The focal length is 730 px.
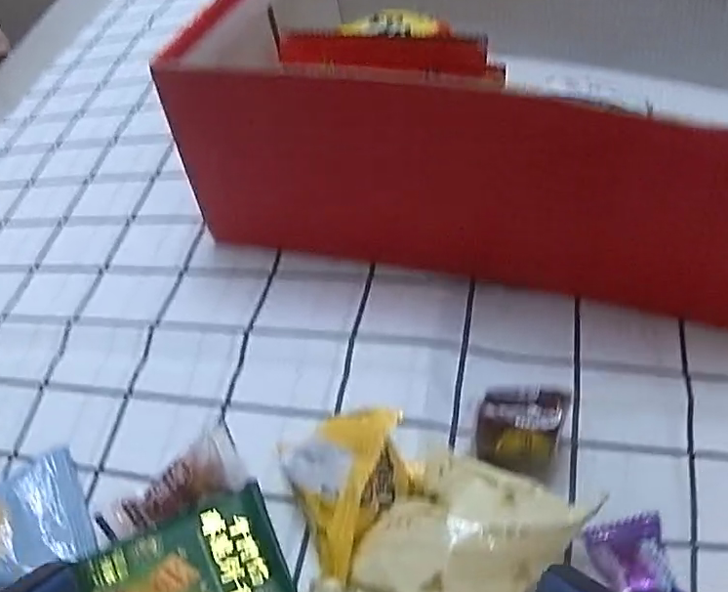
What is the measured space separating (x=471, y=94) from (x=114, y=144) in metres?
0.290

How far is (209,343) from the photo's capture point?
32.7cm

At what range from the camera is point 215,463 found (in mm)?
262

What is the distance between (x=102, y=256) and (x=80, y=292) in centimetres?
2.7

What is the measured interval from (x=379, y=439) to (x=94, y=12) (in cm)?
57.8

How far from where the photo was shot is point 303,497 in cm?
24.2

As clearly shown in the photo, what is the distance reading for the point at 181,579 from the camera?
9.36 inches

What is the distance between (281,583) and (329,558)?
0.071 feet

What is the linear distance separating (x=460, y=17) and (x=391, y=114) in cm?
22.3

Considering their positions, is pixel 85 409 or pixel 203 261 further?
pixel 203 261

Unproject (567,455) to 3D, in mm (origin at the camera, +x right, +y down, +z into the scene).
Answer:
(79, 60, 268)

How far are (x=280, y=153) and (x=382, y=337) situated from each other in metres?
0.091

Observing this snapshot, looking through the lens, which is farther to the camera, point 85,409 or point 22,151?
point 22,151

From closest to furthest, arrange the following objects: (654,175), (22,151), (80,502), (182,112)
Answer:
(654,175)
(80,502)
(182,112)
(22,151)

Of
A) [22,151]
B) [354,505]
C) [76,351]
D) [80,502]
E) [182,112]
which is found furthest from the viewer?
[22,151]

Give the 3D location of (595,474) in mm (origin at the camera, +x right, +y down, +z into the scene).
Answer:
(89, 65, 262)

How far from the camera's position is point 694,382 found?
0.283 metres

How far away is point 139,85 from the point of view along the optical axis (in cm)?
50.9

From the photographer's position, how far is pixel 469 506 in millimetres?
218

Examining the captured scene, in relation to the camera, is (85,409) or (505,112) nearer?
(505,112)

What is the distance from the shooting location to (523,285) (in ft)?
1.068

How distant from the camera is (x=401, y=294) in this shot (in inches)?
13.08

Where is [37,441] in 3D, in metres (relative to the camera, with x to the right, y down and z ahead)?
(-0.148, 0.063, 0.303)
